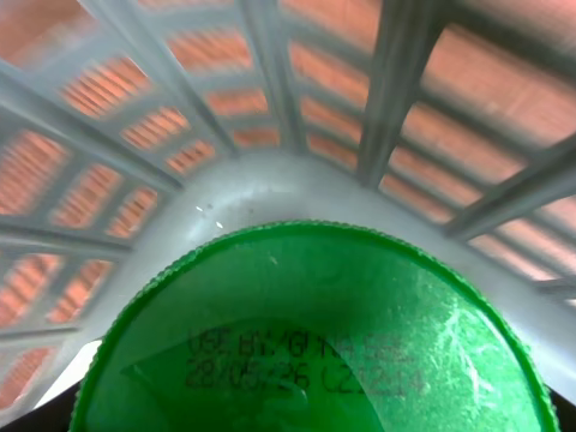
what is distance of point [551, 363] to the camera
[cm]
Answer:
approximately 13.6 cm
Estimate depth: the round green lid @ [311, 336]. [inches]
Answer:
approximately 2.3 in
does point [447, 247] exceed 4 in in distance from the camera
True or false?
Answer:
true
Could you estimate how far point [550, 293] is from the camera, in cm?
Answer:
approximately 12.7 cm
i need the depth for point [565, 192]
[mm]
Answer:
approximately 78 mm
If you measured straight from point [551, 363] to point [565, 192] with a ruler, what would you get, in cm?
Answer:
approximately 9.2 cm
